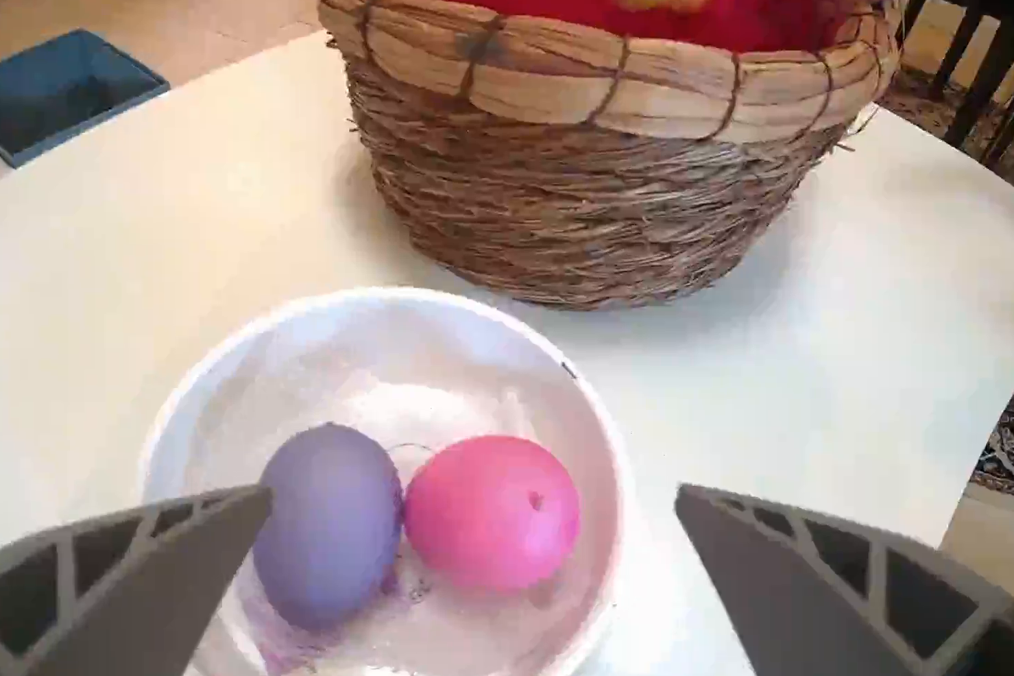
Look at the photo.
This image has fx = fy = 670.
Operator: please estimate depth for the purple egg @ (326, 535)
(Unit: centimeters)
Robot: 16.6 cm
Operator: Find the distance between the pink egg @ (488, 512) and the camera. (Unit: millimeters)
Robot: 161 mm
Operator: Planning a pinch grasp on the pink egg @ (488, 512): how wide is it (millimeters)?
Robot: 46 mm
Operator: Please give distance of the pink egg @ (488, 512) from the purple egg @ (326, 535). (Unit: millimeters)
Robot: 42 mm
